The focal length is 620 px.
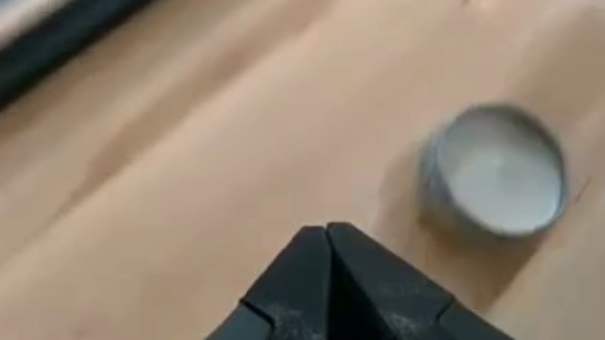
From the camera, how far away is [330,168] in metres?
0.28

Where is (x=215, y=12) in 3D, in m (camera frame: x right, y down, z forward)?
(-0.042, -0.076, 0.290)

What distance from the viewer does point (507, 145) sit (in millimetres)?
268

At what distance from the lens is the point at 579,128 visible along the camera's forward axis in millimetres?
310

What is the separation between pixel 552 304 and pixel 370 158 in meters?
0.10

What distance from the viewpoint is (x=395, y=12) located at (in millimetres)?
309

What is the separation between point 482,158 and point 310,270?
198mm

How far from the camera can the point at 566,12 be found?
329mm

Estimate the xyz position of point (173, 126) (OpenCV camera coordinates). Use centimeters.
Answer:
(-5.8, -2.0, 27.1)

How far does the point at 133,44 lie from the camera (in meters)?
0.28

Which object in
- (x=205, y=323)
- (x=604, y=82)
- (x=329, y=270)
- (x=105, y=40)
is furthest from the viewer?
(x=604, y=82)

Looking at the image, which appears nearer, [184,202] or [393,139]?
[184,202]

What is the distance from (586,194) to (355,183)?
0.11 metres

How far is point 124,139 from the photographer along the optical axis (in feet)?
0.87

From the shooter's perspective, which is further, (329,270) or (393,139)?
(393,139)

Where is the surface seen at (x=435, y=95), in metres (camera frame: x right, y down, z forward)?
(0.064, -0.036, 0.300)

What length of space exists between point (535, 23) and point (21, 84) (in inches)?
10.01

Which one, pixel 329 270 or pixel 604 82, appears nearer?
pixel 329 270

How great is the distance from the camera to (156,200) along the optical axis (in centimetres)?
26.1

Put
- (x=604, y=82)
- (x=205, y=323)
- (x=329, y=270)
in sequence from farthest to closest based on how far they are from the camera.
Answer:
1. (x=604, y=82)
2. (x=205, y=323)
3. (x=329, y=270)

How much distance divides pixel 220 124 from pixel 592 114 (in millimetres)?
186

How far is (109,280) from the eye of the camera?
0.817ft
